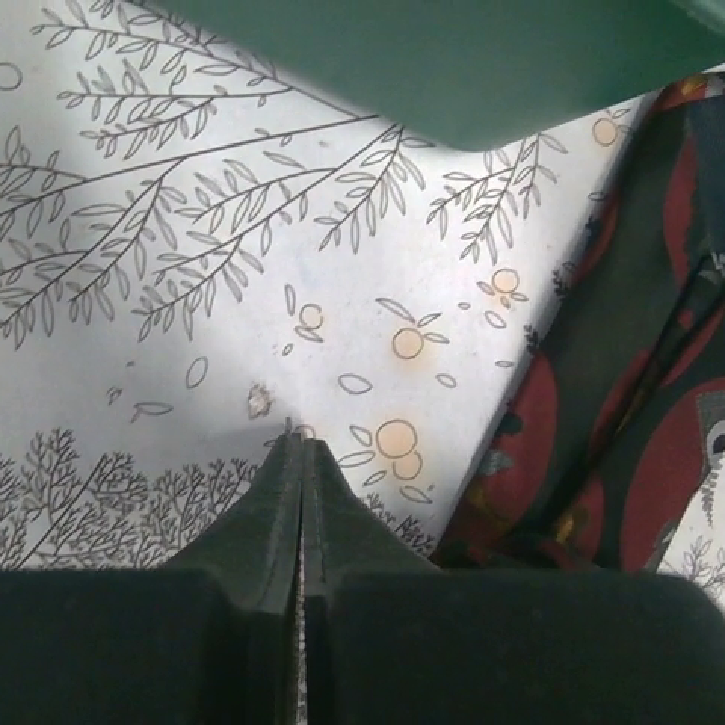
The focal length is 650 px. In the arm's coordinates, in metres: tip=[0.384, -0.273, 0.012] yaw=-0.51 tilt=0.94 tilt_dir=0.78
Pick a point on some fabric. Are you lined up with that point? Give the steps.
Fabric: at (724, 257)
Spot straight below the gripper: (298, 449)
Gap right in the picture ≈ 0.130 m
Gap up in the picture ≈ 0.054 m
Picture right, in the arm's axes = (cos(yaw), sin(yaw)) = (cos(-0.51), sin(-0.51)) = (0.873, -0.488)
Picture up, in the arm's axes = (-sin(yaw), cos(yaw)) = (0.488, 0.873)
Move = gap right · picture right + gap up · picture up = 0.130 · (0.873, -0.488) + 0.054 · (0.488, 0.873) = (0.140, -0.016) m
New position = tip + move = (0.384, -0.273) + (0.140, -0.016) = (0.524, -0.289) m
Distance to move = √(0.140² + (-0.016)²) = 0.141 m
Lined up (within 0.02 m)? 0.141 ≥ 0.02, so no
